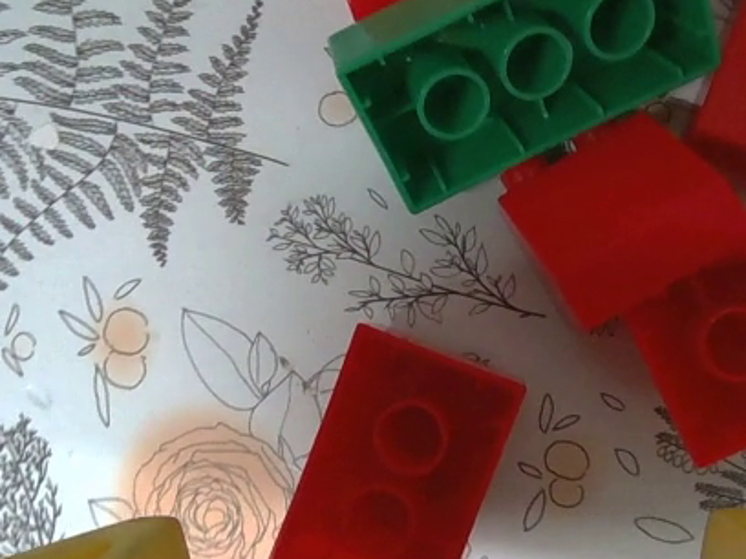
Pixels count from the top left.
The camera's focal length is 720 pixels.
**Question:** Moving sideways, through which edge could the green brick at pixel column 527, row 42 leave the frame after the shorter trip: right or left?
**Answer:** right

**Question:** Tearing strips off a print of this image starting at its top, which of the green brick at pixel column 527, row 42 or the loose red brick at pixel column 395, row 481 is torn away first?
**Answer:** the green brick

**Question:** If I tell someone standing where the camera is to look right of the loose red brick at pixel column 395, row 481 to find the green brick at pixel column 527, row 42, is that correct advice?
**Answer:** yes

